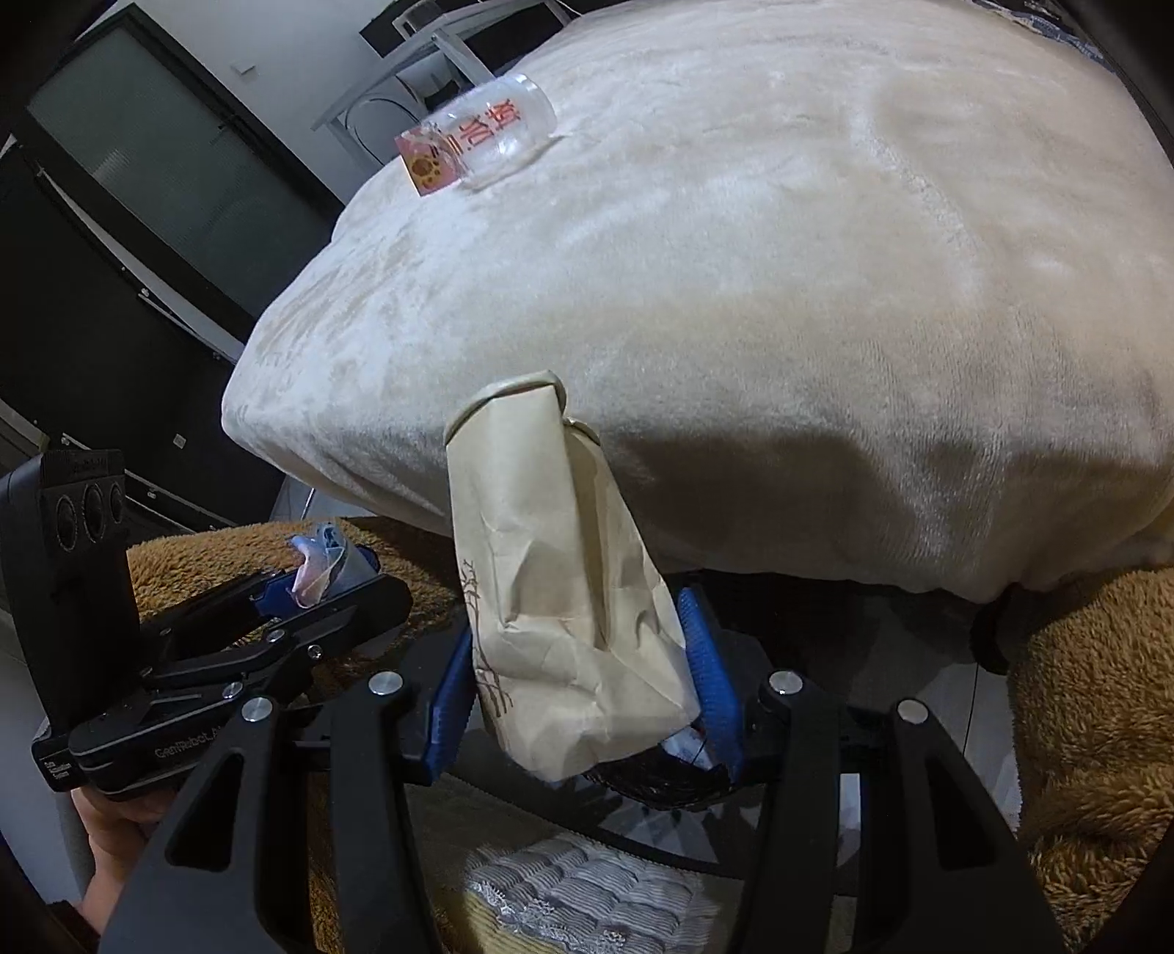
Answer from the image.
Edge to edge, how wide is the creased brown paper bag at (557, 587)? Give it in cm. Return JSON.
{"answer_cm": 4.2}

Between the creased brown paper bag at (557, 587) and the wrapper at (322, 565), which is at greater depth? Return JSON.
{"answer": "wrapper"}

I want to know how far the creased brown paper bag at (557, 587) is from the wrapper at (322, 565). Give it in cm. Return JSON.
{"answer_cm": 9.3}

